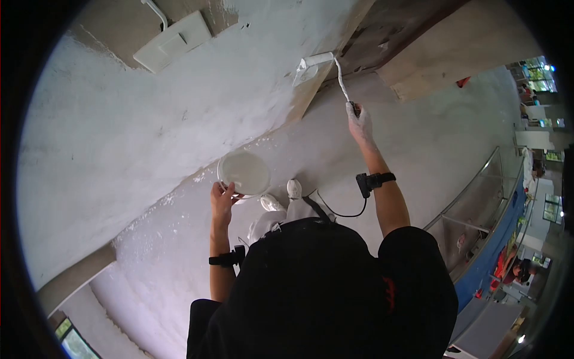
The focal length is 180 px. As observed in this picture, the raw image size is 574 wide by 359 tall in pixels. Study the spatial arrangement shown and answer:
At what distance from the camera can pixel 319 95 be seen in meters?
1.461

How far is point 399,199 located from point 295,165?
1108 millimetres

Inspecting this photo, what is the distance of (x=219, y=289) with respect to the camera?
1.246 feet

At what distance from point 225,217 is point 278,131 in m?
1.097

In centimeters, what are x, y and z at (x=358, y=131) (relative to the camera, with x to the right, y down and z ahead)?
(16.6, -15.9, 46.0)

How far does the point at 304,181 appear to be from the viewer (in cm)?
146.5

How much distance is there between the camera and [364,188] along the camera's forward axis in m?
0.488

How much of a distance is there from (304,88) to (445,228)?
2.321 metres

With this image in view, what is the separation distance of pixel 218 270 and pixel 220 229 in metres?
0.107

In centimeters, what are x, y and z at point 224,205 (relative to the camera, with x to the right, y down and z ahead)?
(-19.1, 4.0, 45.7)

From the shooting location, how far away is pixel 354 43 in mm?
775

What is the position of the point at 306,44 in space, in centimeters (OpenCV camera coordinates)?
(2.5, -38.3, 37.0)

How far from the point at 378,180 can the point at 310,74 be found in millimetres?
461

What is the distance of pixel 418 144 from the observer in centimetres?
147.7

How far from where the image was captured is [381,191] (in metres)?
0.437

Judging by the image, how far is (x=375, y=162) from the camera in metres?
0.443

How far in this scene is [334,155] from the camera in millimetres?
1496
